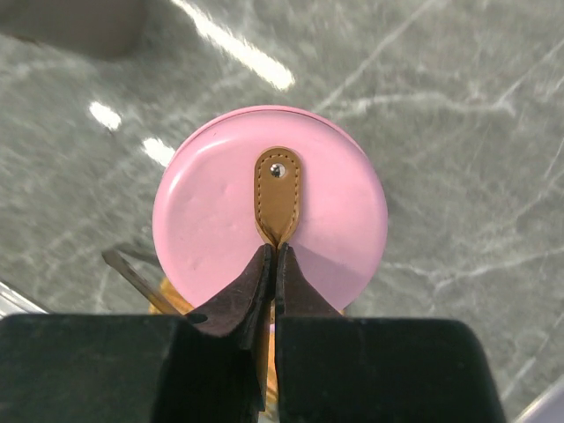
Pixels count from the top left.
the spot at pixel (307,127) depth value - 14 cm.
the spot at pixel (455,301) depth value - 39 cm.
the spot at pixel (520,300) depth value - 38 cm.
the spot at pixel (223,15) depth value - 35 cm.
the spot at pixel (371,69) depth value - 35 cm.
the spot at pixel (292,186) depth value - 14 cm.
